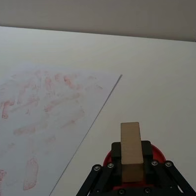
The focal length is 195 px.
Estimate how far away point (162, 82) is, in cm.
31.3
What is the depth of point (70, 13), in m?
0.465
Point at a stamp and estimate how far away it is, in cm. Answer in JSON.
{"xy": [131, 149], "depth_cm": 16.6}
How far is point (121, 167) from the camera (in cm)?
15.2
